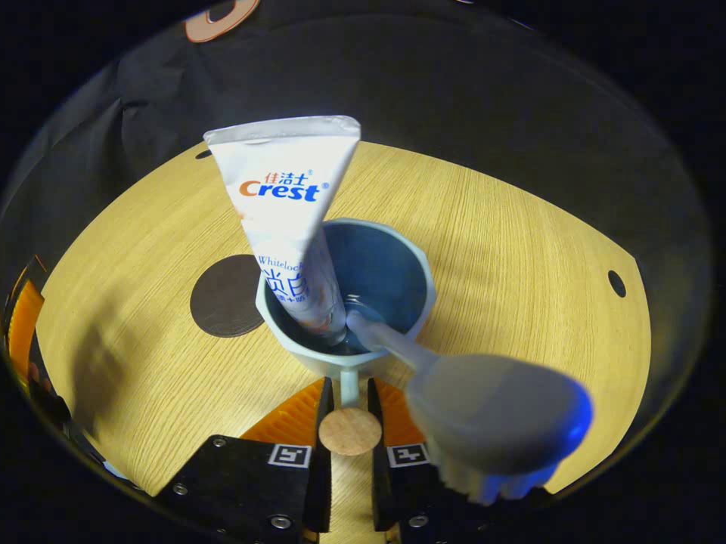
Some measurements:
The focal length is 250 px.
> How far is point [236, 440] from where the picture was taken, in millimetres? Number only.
60
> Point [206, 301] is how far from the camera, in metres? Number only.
0.206
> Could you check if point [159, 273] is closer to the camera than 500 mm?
Yes
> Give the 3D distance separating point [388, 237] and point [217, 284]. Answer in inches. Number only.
7.3
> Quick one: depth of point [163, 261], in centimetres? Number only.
23.4
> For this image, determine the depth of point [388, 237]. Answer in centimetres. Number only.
13.9
